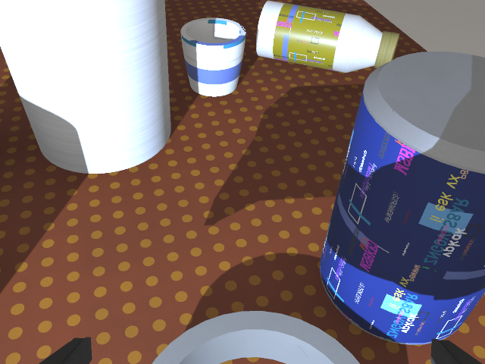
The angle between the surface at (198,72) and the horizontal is 82 deg.
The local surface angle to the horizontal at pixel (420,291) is 90 deg.
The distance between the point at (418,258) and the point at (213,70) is 22.1 cm.
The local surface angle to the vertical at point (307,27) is 41 deg.
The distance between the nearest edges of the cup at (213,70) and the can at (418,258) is 15.3 cm.
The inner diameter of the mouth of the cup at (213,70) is 4.1 cm.
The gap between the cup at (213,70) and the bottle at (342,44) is 2.6 cm.
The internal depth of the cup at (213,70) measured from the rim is 4.1 cm.
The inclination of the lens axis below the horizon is 43 deg.
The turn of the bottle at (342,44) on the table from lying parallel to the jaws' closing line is 18 deg.
